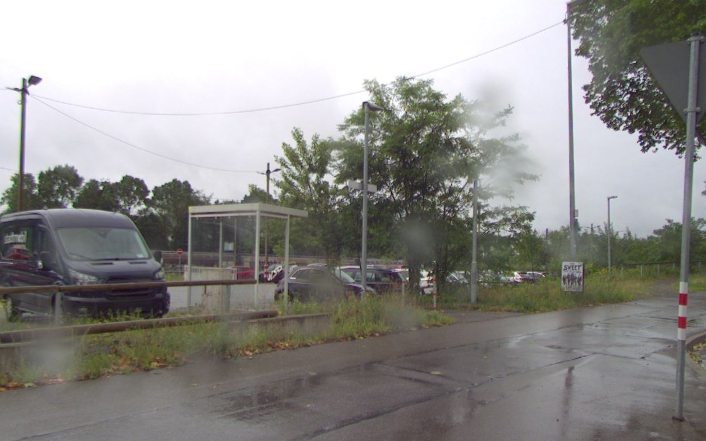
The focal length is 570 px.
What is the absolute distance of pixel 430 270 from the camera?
18.9 m

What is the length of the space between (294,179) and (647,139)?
30425 mm

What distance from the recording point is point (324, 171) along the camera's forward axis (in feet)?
57.1

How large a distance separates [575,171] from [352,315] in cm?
1053

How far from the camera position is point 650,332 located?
5.02 metres

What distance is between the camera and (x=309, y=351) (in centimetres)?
800

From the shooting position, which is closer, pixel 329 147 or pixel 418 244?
pixel 329 147

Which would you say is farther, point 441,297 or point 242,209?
point 441,297

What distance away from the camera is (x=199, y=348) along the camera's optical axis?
7098 mm

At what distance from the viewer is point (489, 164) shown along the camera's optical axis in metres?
20.4

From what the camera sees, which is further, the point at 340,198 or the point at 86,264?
the point at 340,198

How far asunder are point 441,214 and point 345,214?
358 centimetres

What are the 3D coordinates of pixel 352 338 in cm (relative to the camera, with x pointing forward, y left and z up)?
(891, 0, -180)

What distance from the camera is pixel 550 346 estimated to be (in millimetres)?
8584

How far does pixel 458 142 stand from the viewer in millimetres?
16927

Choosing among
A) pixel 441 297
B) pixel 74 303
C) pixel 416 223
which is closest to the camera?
pixel 74 303

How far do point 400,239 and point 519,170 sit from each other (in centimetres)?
460

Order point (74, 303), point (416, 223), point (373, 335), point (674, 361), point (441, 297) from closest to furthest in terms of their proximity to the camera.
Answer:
1. point (674, 361)
2. point (373, 335)
3. point (74, 303)
4. point (441, 297)
5. point (416, 223)

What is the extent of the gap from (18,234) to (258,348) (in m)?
7.53

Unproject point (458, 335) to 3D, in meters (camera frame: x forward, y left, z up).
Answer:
(9.53, -1.78, -1.86)

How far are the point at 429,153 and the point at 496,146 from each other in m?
1.83

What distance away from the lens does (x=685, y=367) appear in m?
7.26

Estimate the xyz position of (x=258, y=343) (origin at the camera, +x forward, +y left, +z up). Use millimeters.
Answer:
(7640, 1289, -1611)
